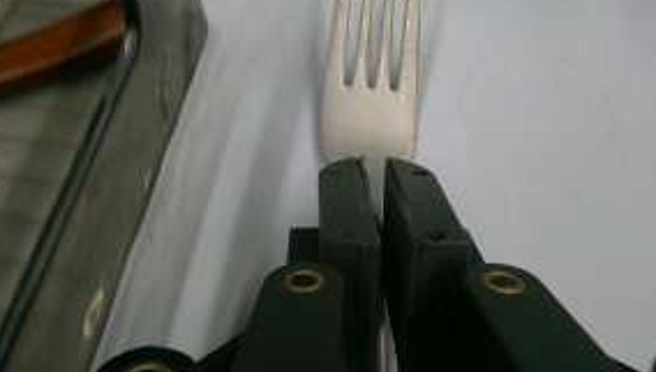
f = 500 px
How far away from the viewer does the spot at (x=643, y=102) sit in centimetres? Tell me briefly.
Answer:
Roughly 13 cm from the viewpoint.
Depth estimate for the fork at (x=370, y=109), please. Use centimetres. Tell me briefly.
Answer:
It's 11 cm away.
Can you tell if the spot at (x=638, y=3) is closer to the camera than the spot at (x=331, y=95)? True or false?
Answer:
false
